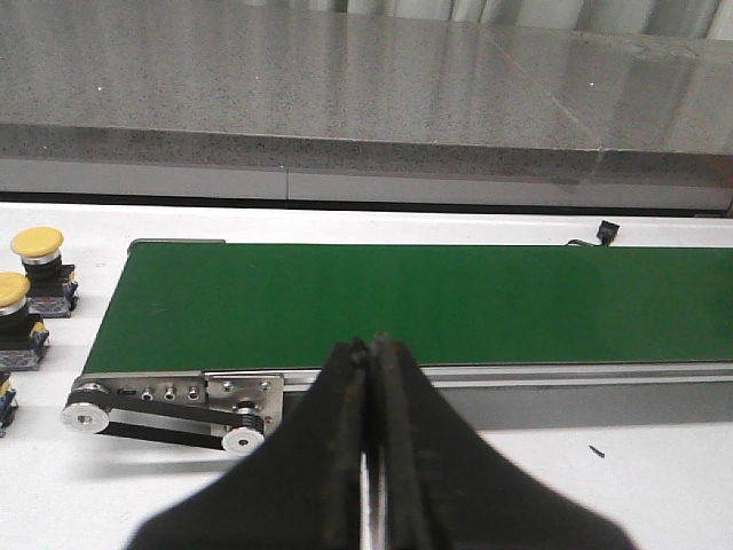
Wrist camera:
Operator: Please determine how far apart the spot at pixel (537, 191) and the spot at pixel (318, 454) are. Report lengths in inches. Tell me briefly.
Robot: Looks like 26.8 in.
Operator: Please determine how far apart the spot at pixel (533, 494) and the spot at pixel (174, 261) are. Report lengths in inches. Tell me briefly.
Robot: Looks like 17.2 in.
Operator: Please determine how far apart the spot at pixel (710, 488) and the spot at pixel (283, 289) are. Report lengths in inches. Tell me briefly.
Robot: Looks like 13.7 in.
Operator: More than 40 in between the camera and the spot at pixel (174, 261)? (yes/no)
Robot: no
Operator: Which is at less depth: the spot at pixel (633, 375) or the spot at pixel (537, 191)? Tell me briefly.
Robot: It's the spot at pixel (633, 375).
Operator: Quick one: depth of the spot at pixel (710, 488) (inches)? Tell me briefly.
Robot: Maybe 16.2 in.
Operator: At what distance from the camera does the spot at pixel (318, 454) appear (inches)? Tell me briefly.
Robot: The depth is 2.9 in.
